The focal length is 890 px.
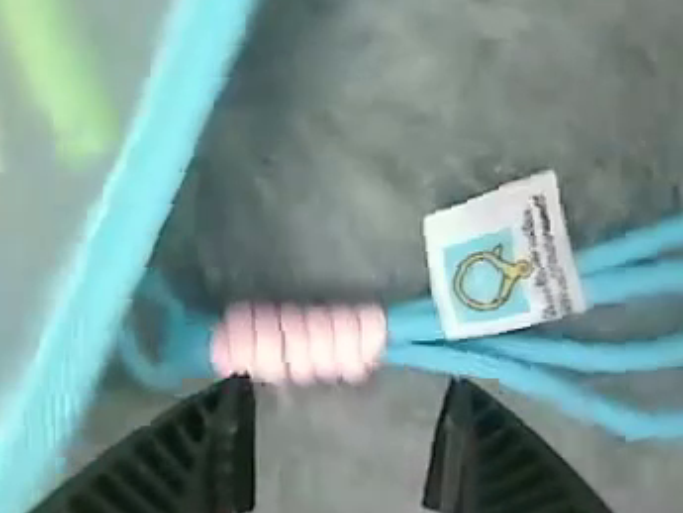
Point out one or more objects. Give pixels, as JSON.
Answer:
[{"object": "pink-beaded turquoise pull cord", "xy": [292, 343]}]

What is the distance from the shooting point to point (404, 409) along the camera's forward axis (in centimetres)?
19.8

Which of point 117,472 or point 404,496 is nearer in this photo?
point 117,472

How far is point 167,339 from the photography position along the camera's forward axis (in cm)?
19.2

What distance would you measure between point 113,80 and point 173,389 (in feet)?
0.22

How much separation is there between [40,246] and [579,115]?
11.7 cm

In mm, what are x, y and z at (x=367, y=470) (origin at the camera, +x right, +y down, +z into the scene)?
(6, 49, 202)

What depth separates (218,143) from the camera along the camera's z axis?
184 mm

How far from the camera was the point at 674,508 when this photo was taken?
0.21 m

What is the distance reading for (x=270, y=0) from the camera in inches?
7.07

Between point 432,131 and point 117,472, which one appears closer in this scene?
point 117,472

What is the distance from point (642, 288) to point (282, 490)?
9.1cm

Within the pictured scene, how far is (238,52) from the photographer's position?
181mm

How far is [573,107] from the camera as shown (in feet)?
0.60

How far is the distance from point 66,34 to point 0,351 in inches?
2.80

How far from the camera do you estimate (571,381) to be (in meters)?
0.20

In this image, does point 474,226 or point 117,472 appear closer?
point 117,472

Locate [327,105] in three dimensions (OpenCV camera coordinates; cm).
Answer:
(-0.3, -3.1, 18.1)
